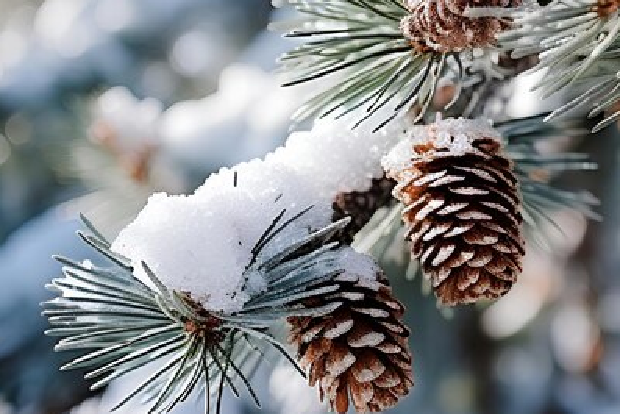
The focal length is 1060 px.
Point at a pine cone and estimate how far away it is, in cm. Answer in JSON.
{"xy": [461, 210], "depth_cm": 34.3}
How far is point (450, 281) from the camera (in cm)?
34.2
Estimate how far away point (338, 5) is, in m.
0.355
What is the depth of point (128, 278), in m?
0.333
